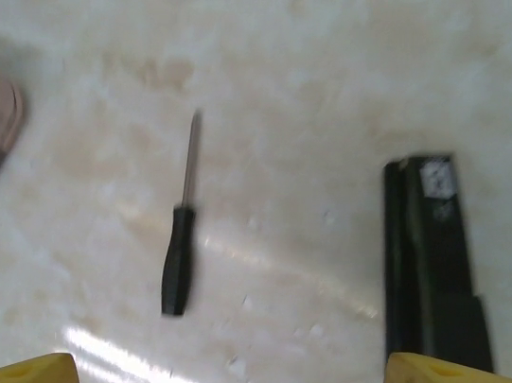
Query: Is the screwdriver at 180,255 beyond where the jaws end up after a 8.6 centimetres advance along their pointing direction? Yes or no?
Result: Yes
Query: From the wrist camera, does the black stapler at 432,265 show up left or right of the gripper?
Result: Right
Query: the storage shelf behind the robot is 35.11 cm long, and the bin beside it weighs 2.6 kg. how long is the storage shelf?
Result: the storage shelf is 35.11 cm long.
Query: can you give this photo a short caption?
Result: a small screwdriver and a black stapler-like object lie on a shiny, pale floor.
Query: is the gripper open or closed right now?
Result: it's open, with its two yellow fingertips well apart.
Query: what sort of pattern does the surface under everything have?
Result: it has a mottled, marble-like pattern in cream and light brown.
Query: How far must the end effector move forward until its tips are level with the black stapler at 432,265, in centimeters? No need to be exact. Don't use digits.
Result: Ten centimetres
